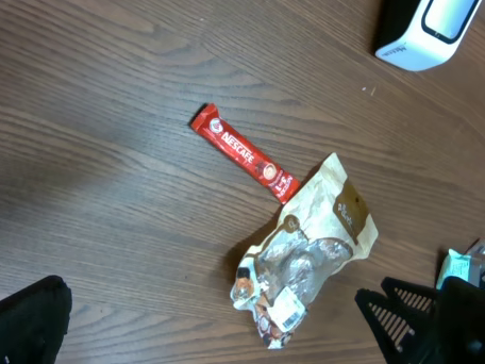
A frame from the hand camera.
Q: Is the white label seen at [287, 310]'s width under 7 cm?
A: Yep.
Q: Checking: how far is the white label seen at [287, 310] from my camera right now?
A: 42.0 cm.
